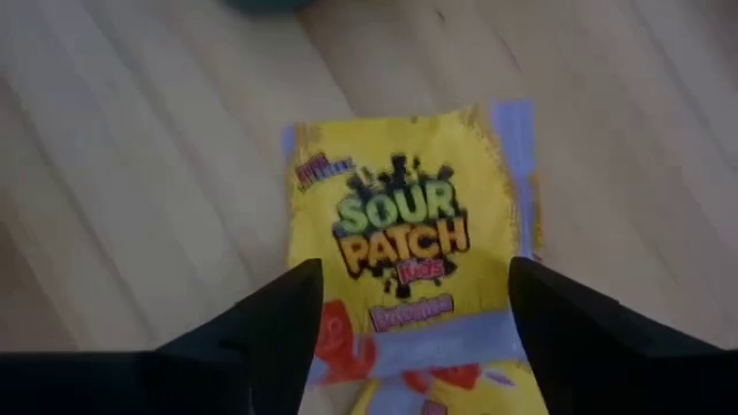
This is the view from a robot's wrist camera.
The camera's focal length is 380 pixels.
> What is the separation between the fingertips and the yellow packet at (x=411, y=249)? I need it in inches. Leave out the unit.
0.3
